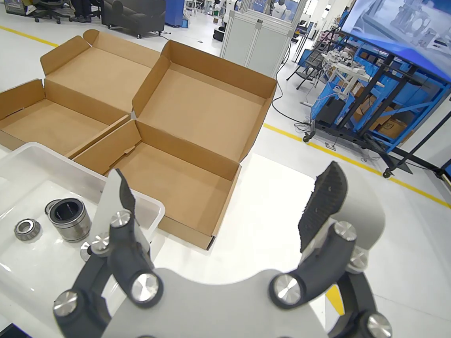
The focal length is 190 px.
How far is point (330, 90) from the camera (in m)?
2.242
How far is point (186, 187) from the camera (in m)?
0.475
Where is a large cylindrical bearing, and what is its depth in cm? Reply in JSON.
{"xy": [68, 215], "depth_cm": 32.3}
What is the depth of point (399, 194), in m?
1.778
